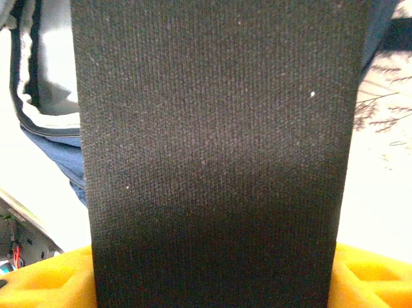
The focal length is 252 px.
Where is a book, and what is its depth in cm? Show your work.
Location: (213, 128)
Opposite edges: (83, 154), (348, 154)
Span in pixels = 348 - 83 = 265 px
True span ≈ 6.2 cm
Depth = focal length * true span / span in pixels = 252 * 6.2 / 265 = 5.9 cm
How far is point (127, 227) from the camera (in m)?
0.062
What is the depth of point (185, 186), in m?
0.060
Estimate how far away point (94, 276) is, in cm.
6.6
